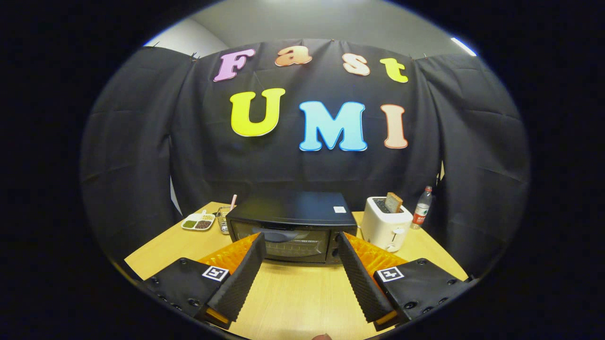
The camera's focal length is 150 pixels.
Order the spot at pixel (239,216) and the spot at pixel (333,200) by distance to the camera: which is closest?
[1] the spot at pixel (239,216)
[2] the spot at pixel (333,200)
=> 1
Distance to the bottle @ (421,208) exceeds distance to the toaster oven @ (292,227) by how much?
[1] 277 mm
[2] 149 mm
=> 2
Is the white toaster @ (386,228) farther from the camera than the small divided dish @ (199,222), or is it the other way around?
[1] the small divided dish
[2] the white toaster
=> 1
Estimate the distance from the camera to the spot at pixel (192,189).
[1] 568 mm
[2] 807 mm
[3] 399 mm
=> 2
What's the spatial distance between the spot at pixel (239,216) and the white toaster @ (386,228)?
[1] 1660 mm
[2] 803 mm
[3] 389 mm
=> 3
